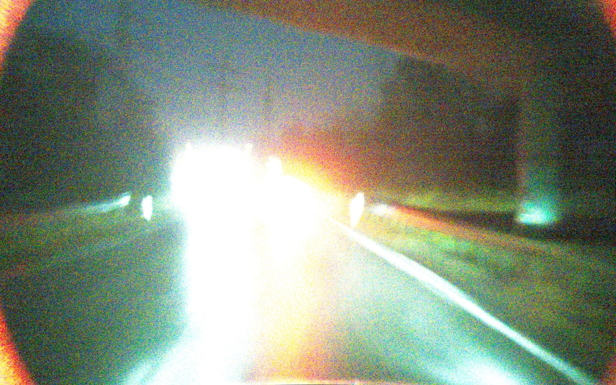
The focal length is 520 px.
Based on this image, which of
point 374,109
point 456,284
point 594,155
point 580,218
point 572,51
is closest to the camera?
point 456,284

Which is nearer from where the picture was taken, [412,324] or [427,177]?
[412,324]

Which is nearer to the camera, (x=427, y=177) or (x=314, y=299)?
(x=314, y=299)

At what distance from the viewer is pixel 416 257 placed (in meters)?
11.9

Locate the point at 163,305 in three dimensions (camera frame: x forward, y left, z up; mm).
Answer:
(6864, 1982, -1464)

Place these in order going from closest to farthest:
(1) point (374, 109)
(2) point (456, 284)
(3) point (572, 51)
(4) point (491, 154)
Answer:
(2) point (456, 284)
(3) point (572, 51)
(4) point (491, 154)
(1) point (374, 109)

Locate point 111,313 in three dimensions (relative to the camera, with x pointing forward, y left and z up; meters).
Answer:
(6.43, 2.50, -1.47)

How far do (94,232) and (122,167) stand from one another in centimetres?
1674

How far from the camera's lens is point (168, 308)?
670 cm

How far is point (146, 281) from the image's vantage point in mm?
8569

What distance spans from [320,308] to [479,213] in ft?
51.2

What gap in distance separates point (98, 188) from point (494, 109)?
23.7m

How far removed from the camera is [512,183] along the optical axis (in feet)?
72.5

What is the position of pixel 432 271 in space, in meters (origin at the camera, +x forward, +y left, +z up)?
(9.21, -2.11, -1.40)

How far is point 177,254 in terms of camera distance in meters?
12.2

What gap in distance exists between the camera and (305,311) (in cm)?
655

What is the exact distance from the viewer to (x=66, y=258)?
11440 mm

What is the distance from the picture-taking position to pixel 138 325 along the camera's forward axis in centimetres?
584

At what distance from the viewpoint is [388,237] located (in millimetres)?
15938

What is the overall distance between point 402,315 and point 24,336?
4.24 metres

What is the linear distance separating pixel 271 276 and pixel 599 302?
5.05 m

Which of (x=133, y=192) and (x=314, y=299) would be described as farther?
(x=133, y=192)

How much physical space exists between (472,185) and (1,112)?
22876mm
